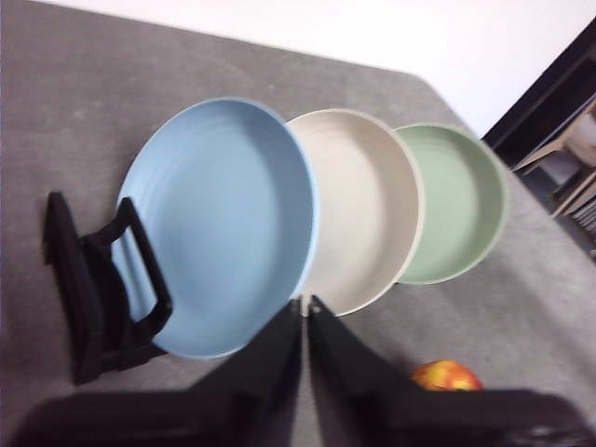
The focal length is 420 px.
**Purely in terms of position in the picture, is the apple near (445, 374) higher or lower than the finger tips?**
Lower

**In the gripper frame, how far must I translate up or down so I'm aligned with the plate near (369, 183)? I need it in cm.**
Down: 3.3 cm

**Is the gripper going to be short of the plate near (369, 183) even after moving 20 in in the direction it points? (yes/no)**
No

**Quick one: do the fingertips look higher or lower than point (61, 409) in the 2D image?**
Higher

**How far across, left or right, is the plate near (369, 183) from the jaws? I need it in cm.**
Right: 6.1 cm

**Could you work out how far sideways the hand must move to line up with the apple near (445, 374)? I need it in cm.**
Right: 13.6 cm

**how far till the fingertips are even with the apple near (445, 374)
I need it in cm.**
21.9 cm

